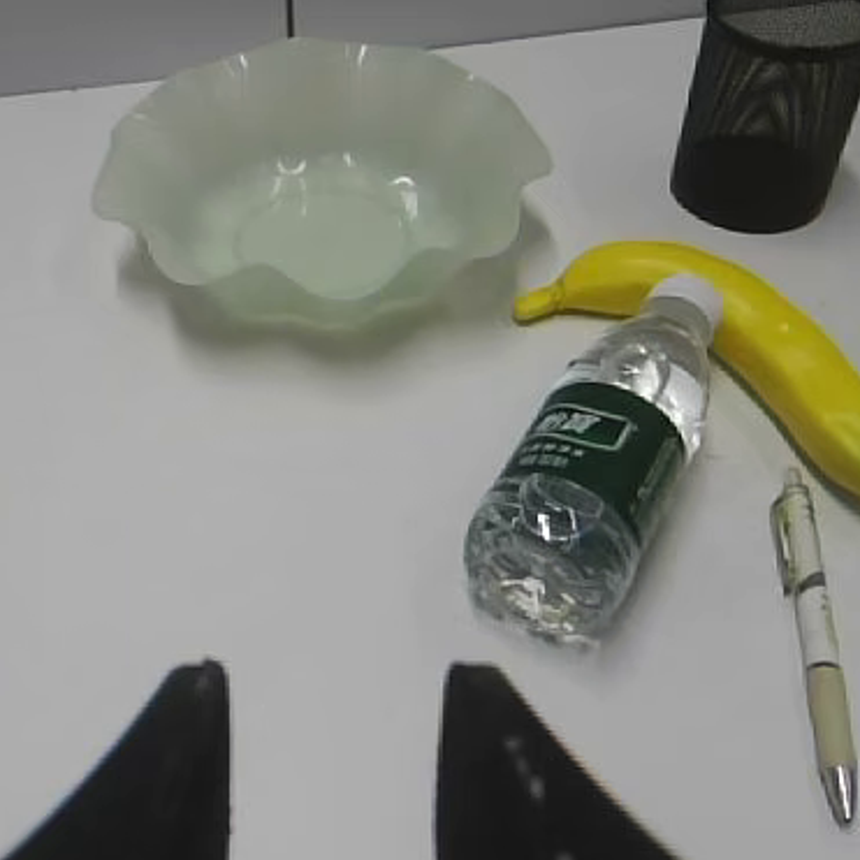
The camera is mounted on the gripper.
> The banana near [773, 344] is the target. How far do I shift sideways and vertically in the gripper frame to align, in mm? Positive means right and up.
(187, -61)
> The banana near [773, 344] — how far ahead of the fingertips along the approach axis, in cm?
35.6
